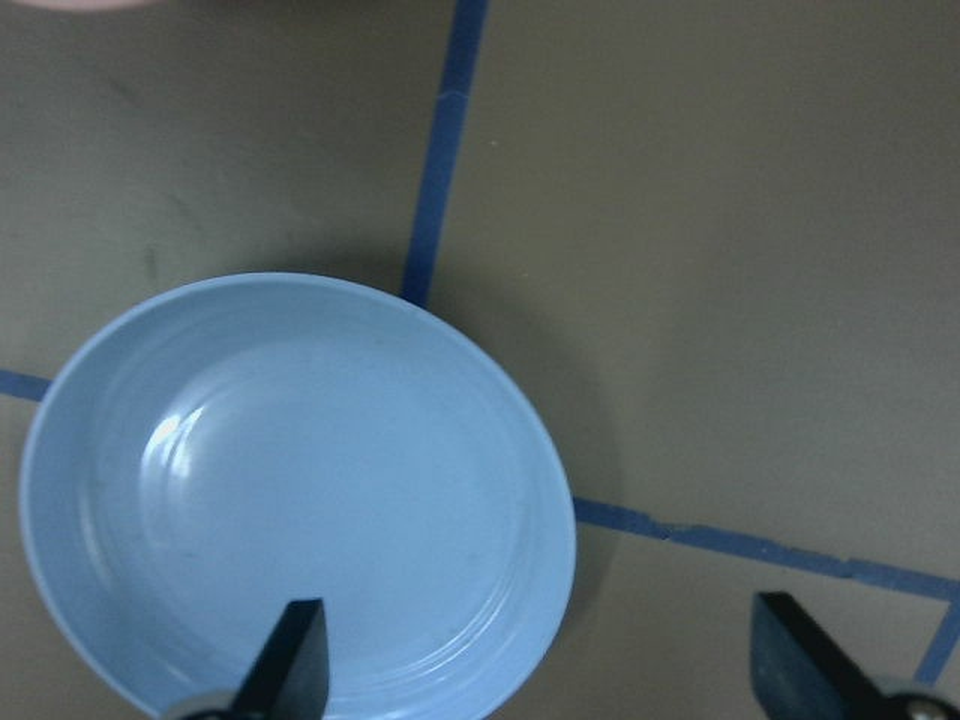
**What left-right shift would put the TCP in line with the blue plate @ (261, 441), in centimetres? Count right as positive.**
-9.5

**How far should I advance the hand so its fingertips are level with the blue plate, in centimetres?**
10.3

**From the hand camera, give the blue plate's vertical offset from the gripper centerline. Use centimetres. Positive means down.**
-1.6

